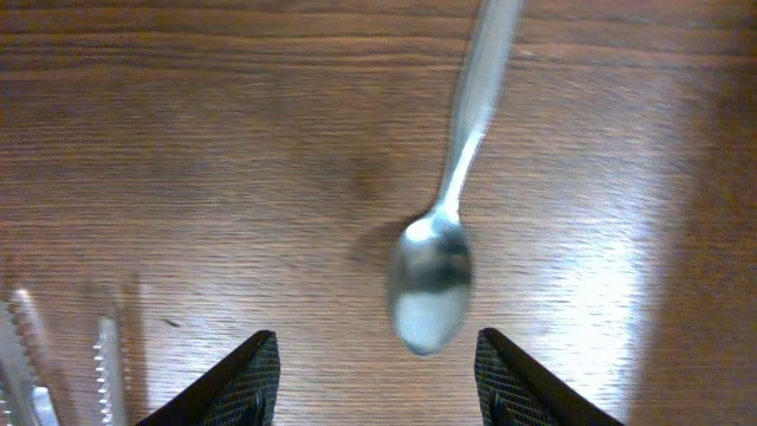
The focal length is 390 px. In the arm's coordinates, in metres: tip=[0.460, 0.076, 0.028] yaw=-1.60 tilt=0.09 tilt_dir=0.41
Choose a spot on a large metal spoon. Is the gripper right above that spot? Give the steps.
Large metal spoon: pixel (432, 264)
Where the gripper would land: (381, 276)
Gap right in the image ≈ 0.016 m
Gap up in the image ≈ 0.007 m
Image right, in the arm's axes = (cos(yaw), sin(yaw)) = (cos(-1.60), sin(-1.60)) = (-0.029, -1.000)
Image up, in the arm's axes = (-sin(yaw), cos(yaw)) = (1.000, -0.029)
Move = gap right × image right + gap up × image up = 0.016 × (-0.029, -1.000) + 0.007 × (1.000, -0.029) = (0.007, -0.016) m
New position = tip + move = (0.460, 0.076) + (0.007, -0.016) = (0.467, 0.060) m
Length of the move = √(0.007² + (-0.016)²) = 0.017 m
Lined up (within 0.02 m)? 0.017 < 0.02, so yes
